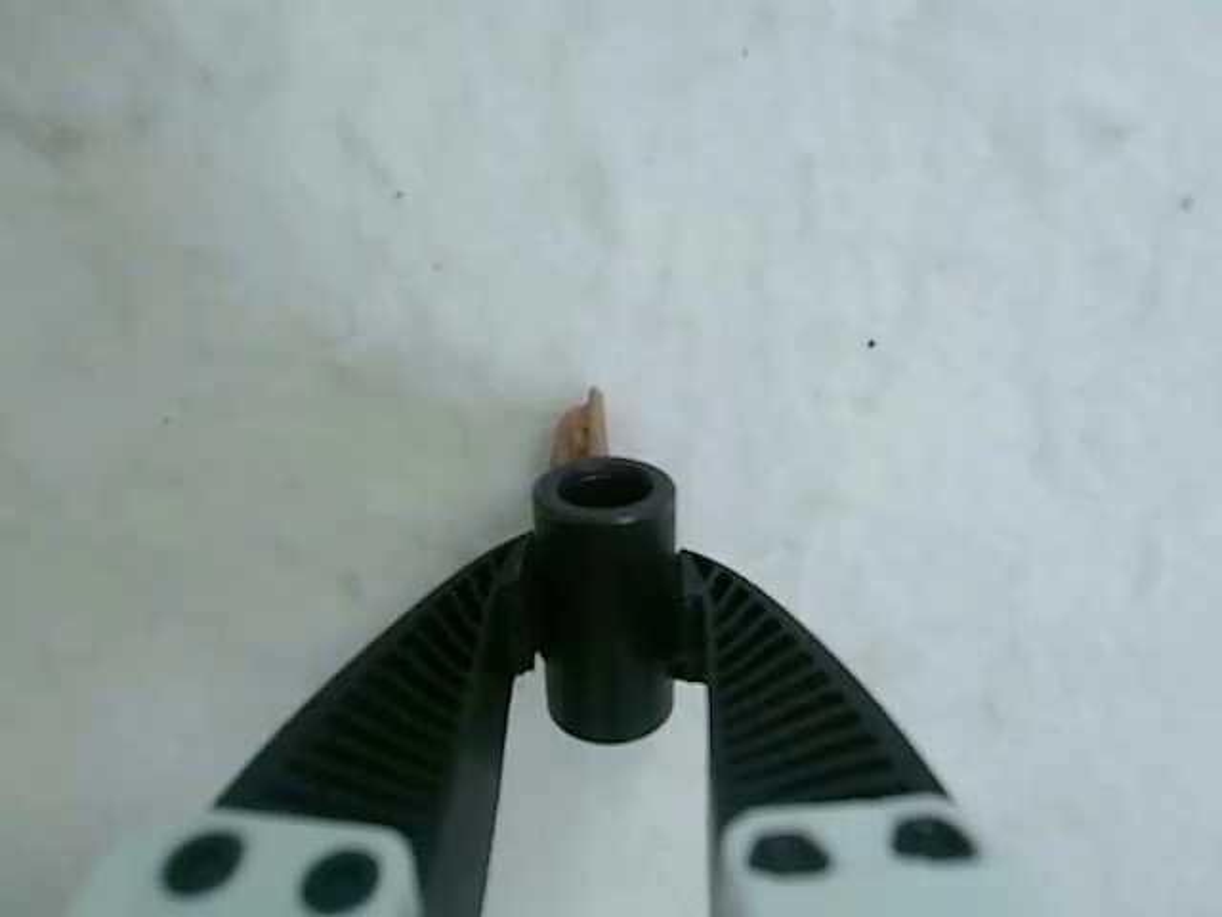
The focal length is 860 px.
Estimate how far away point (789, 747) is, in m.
0.09
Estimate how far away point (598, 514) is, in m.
0.11
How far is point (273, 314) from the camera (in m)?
0.13
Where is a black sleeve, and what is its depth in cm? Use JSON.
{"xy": [606, 595], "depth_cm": 11.3}
